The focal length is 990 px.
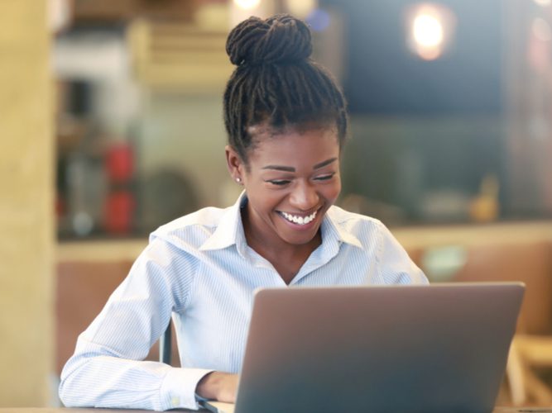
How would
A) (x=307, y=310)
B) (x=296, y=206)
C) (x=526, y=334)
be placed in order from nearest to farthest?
(x=307, y=310)
(x=296, y=206)
(x=526, y=334)

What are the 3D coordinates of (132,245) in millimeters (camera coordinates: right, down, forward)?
(-569, 155, 3915)

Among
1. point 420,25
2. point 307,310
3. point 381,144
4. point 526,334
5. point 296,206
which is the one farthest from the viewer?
point 381,144

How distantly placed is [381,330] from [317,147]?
1.22ft

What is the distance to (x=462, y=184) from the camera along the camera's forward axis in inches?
280

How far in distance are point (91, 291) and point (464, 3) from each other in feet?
16.3

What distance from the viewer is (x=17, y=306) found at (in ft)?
10.6

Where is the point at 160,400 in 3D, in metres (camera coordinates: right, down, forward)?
(-0.17, 0.28, 1.43)

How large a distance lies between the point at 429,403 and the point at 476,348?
98mm

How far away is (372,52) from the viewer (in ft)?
24.3

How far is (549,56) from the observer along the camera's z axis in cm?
677

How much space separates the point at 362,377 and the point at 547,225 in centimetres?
388

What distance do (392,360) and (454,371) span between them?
0.10 m

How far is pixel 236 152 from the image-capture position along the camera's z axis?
159 centimetres

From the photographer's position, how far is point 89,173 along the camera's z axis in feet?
20.9

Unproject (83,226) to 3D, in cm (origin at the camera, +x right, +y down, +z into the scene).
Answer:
(-81, 9, 417)

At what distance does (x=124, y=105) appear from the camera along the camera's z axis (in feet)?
22.0

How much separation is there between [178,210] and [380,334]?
5.01 m

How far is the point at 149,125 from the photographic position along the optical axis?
6.42m

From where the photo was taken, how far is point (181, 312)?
5.33ft

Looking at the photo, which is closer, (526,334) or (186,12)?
(526,334)

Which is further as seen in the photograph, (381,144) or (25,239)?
(381,144)
